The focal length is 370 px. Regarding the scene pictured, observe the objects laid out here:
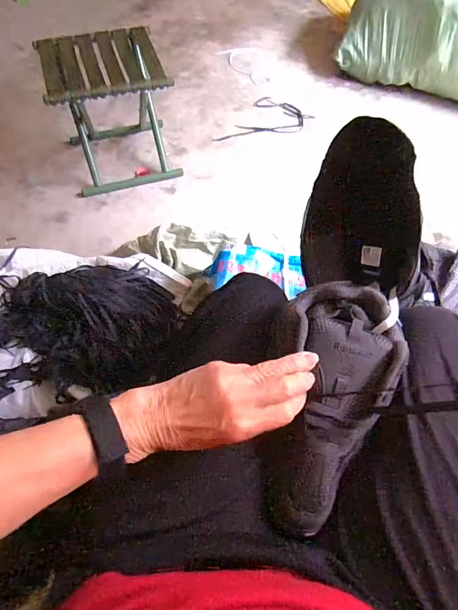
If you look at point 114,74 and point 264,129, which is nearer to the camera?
point 114,74

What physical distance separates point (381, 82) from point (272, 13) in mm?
662

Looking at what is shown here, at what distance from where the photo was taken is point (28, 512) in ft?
0.88

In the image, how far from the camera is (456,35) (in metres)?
1.18

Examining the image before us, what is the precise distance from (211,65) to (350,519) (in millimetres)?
1619

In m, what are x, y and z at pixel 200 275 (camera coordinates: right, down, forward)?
(-0.068, -0.071, 0.902)

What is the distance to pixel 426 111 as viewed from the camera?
143.4 cm

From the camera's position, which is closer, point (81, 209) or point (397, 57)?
point (81, 209)

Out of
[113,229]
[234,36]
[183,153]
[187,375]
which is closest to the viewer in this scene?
[187,375]

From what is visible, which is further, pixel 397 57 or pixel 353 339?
pixel 397 57

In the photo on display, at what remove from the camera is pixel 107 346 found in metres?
0.77

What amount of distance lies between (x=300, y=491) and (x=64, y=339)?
2.002ft

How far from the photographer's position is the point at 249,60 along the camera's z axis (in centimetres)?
150.5

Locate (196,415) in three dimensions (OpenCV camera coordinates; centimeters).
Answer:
(-2.6, 8.9, 29.9)

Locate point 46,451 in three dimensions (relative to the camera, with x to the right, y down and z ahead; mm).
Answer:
(-132, 107, 272)

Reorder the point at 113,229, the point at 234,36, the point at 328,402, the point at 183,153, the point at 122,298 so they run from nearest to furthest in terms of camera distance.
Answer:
the point at 328,402
the point at 122,298
the point at 113,229
the point at 183,153
the point at 234,36

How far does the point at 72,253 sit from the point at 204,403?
84.5 centimetres

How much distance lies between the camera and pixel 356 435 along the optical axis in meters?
0.36

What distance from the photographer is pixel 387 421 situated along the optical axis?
0.37 m

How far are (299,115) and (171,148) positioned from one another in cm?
48.1

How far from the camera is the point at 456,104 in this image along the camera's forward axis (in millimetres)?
1479

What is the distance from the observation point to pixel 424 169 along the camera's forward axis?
1194 mm

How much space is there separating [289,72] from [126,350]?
1306mm
